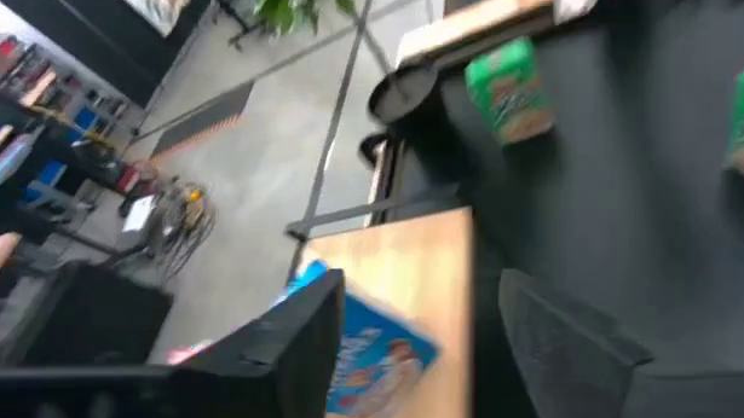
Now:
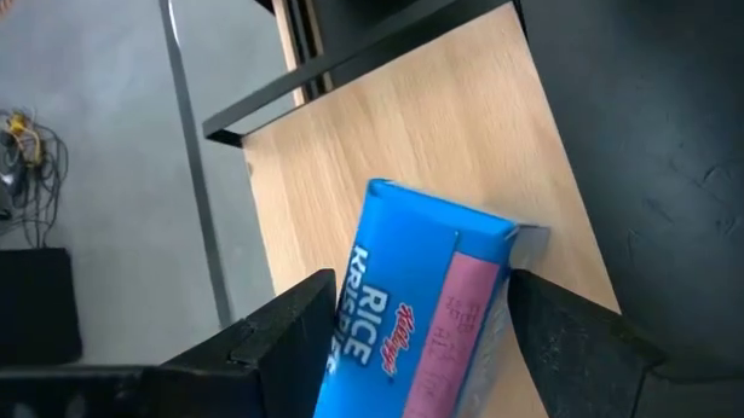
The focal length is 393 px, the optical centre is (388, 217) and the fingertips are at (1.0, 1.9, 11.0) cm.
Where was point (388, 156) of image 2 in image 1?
[379, 278]
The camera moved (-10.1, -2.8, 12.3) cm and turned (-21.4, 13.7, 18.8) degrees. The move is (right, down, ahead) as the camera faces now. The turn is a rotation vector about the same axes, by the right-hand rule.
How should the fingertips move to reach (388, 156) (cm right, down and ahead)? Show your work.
Same point in image 1: (379, 278)
Lens distortion: small
Corrected for the turn = (379, 278) rotated by (21.4, -13.7, -18.8) degrees = (279, 147)
Shift in x = 279 − 388 = -109 px
Pixels from centre = 279 − 388 = -109 px
Depth = (focal length × move right − pixels from centre × move ahead) / shift = (393 × (-10.1) − (-109) × 12.3) / (-109) = (-3969.3 − (-1340.7)) / (-109) = -2628.6 / (-109) = 24.1 cm
Right of the camera = (x − centre x) × depth / focal length = (388 − 388) × 24.1 / 393 = 0.0 cm
Down from the camera = (y − centre y) × depth / focal length = (156 − 217) × 24.1 / 393 = -3.7 cm
From the fingertips = (right, down, depth) − fingertips = (0.0, -3.7, 24.1) − (1.0, 1.9, 11.0) = (-1.0, -5.6, 13.1) cm
Between the fingers? no
